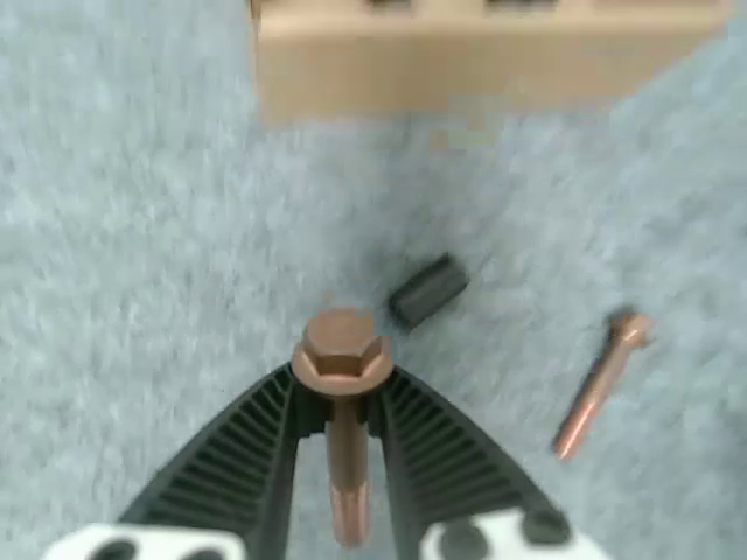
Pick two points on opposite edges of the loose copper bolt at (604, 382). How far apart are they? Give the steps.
Physical span ≈ 7.6 cm
Edges: (568, 459), (638, 312)
Apparent span = √((638 - 568)² + (459 - 312)²) = 163 px
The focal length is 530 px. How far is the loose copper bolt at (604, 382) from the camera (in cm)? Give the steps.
Depth = focal length × physical span / apparent span = 530 × 7.6 / 163 = 24.7 cm
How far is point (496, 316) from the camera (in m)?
0.25
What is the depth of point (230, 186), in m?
0.23
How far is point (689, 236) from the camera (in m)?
0.28
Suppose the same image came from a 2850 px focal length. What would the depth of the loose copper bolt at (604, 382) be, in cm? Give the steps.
Depth = focal length × physical span / apparent span = 2850 × 7.6 / 163 = 132.9 cm
